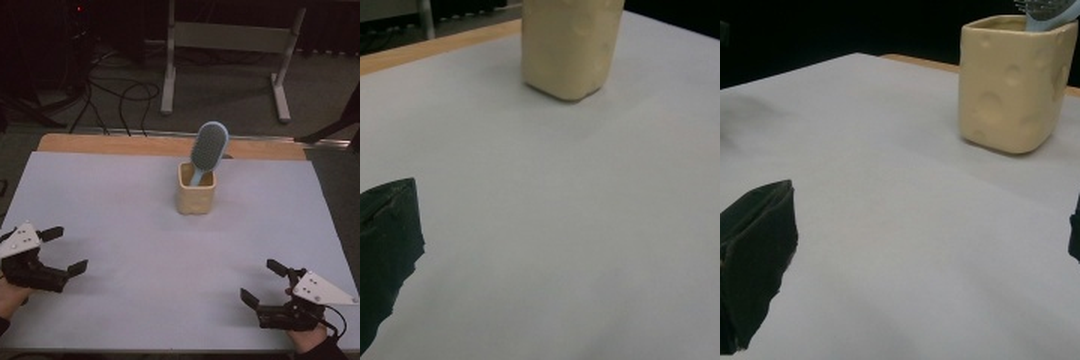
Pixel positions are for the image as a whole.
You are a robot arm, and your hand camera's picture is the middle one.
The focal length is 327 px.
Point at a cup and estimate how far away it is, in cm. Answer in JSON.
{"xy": [570, 45], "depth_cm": 30.9}
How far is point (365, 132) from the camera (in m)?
0.285
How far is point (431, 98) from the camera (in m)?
0.340
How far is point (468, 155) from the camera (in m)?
0.277
